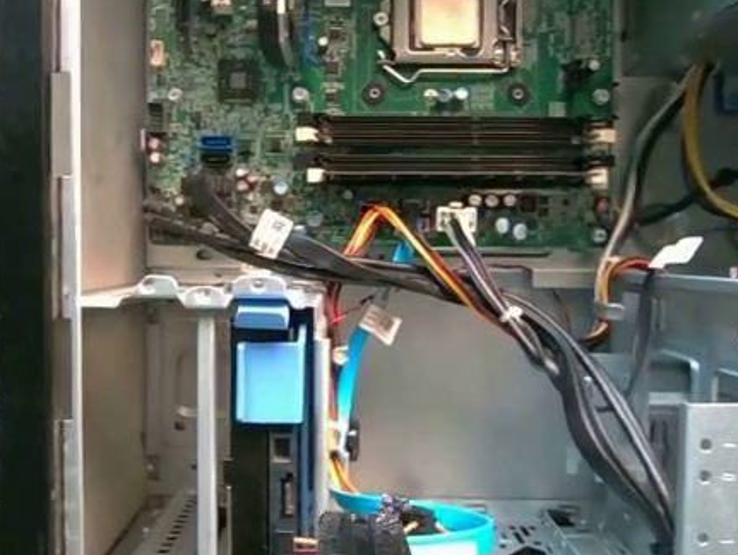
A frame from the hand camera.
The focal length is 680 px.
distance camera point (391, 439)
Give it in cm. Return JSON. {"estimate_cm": 38.2}
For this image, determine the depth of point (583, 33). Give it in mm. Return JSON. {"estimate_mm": 359}
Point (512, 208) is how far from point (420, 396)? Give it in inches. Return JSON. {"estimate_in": 4.5}
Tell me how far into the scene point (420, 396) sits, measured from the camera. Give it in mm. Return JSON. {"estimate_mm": 382}
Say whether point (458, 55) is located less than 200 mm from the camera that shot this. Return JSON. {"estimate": false}
